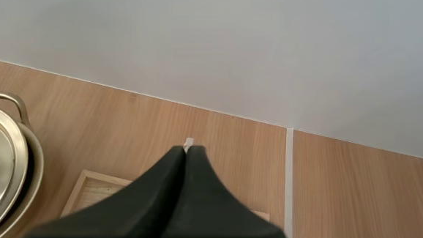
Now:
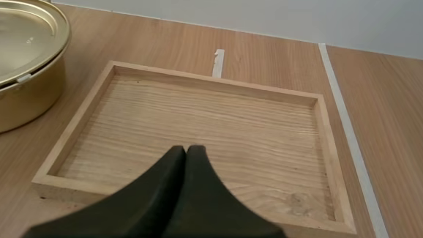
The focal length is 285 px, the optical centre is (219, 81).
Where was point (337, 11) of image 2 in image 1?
[305, 108]
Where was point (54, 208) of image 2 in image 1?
out of view
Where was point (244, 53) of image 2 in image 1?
[212, 142]
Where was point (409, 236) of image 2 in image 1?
out of view
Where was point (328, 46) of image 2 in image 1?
[295, 131]
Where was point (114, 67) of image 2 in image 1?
[86, 177]
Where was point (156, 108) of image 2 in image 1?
hidden
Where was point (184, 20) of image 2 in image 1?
[161, 95]
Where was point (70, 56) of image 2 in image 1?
[50, 148]
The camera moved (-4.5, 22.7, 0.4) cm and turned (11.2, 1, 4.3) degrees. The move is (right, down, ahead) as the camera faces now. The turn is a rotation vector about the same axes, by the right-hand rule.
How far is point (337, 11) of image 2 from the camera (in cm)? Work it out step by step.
Match in image 1: (305, 108)
Lens distortion: small
Without the rotation = (305, 108) rotated by (-11.2, -1, -4.3) degrees = (307, 159)
Shift in y = 159 - 11 = 148 px
Pixels from centre = 159 - 81 = 78 px
Depth = (focal length * move down - pixels from centre * move ahead) / shift = (285 * 22.7 - 78 * 0.4) / 148 = (6469.5 - 31.2) / 148 = 6438.3 / 148 = 43.5 cm
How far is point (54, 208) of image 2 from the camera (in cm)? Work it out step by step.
Match in image 1: out of view, so can't triangulate
Depth: about 23.2 cm
